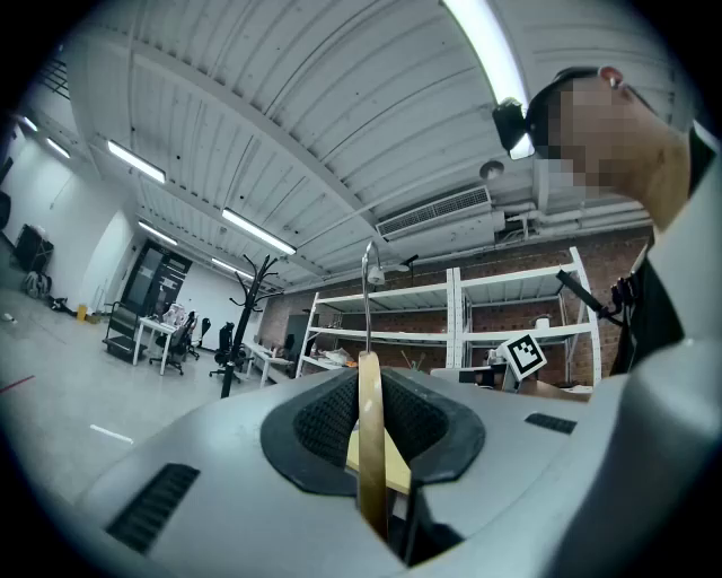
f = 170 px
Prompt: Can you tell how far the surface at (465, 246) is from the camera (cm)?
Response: About 186.1 centimeters from the camera.

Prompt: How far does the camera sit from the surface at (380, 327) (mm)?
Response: I'd estimate 2403 millimeters.

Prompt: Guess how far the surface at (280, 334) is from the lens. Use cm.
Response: I'd say 435.2 centimeters.

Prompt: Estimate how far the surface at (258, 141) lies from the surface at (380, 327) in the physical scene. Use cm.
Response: 273.8 centimeters

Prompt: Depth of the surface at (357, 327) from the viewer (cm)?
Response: About 268.9 centimeters.

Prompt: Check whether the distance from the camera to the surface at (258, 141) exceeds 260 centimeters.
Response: no

